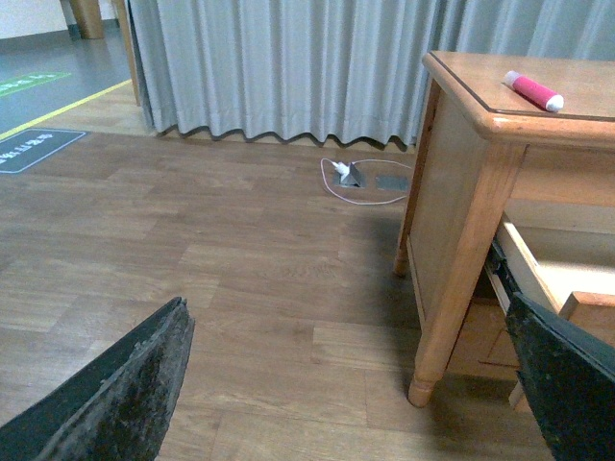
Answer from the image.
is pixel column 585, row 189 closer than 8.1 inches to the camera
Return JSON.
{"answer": false}
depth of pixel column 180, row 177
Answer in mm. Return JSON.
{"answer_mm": 1407}
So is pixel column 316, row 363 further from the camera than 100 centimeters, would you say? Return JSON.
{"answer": false}
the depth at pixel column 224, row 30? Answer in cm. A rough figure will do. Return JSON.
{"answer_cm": 150}
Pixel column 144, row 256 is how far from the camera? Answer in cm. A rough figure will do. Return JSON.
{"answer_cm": 101}
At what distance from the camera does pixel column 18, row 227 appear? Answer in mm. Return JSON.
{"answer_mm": 1096}
